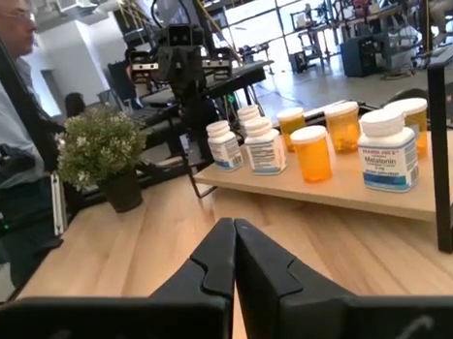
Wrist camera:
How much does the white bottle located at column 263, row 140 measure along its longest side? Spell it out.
Nine centimetres.
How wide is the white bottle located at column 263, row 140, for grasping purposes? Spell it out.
Five centimetres.
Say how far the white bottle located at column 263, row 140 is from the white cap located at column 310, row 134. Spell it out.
Nine centimetres.
